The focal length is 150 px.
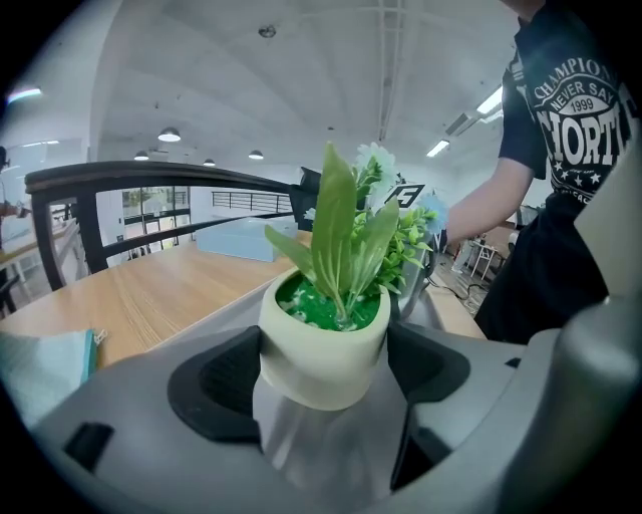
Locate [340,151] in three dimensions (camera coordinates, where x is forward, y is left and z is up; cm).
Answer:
(480.2, -62.4, 367.9)

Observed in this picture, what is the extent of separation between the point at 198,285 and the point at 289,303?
245 mm

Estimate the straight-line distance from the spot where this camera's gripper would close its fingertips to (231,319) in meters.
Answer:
0.138

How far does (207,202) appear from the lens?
6.027 metres

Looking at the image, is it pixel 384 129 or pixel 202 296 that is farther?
pixel 384 129

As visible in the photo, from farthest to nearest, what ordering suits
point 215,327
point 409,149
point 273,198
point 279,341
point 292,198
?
point 273,198
point 409,149
point 292,198
point 215,327
point 279,341

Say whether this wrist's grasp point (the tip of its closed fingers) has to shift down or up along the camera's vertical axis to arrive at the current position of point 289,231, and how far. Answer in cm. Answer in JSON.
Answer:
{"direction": "up", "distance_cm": 12.9}

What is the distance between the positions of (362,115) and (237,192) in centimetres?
559.3

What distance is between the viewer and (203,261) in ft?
0.992

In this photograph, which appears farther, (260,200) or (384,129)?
(260,200)

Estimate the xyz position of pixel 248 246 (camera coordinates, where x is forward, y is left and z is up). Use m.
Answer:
(0.356, 0.187, 0.018)

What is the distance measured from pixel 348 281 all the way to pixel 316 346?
0.122 ft

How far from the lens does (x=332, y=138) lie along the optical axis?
4.461 m

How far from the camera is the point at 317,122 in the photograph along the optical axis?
154.00 inches

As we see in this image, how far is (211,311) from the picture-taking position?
175mm

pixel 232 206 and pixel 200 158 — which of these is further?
pixel 232 206

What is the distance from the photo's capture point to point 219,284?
238mm

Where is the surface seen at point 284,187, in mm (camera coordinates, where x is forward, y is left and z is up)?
(989, 269, 465)

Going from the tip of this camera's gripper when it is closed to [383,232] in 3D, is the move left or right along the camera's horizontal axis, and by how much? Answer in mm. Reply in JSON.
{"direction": "right", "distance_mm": 26}

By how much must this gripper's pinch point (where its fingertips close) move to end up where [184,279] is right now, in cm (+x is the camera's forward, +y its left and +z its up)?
(11.6, 27.1, 0.5)

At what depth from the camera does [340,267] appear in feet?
0.256

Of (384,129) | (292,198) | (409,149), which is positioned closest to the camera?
(292,198)

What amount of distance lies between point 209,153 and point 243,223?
7.290m

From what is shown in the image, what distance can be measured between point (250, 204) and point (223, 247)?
662.8cm

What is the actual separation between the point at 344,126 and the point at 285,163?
242.8 cm

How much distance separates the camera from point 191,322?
0.482 ft

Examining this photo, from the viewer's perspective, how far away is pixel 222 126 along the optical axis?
3549 mm
